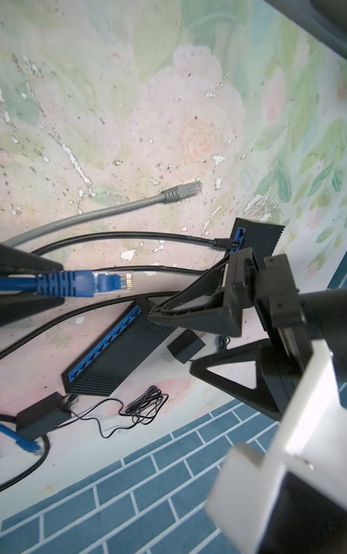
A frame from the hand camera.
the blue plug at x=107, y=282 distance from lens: 9.8 cm
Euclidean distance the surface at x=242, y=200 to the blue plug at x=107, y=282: 23.2 cm
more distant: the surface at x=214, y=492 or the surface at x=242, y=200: the surface at x=242, y=200
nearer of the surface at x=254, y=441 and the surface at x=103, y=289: the surface at x=103, y=289
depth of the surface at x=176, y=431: 52.8 cm
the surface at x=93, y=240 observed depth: 19.9 cm
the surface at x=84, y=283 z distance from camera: 9.1 cm
